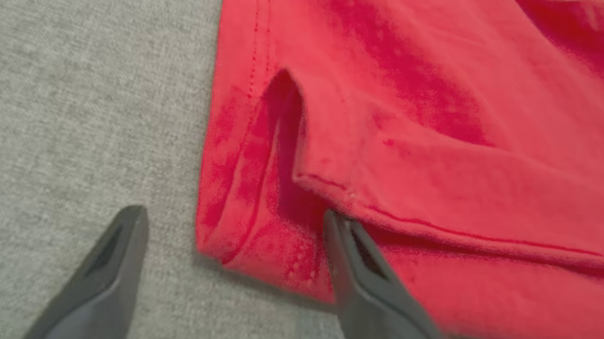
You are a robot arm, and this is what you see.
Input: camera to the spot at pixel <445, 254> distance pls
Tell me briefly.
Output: 0.124 m or so.
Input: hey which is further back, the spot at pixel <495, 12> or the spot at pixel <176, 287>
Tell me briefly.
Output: The spot at pixel <495, 12> lies farther out.
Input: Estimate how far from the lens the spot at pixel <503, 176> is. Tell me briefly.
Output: Looks like 0.142 m.
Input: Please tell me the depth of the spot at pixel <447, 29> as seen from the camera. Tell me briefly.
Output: The spot at pixel <447, 29> sits about 0.215 m away.
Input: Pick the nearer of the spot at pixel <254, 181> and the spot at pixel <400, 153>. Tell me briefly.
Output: Pretty sure it's the spot at pixel <254, 181>.
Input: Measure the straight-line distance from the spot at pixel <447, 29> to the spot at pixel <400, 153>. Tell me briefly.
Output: 0.110 m
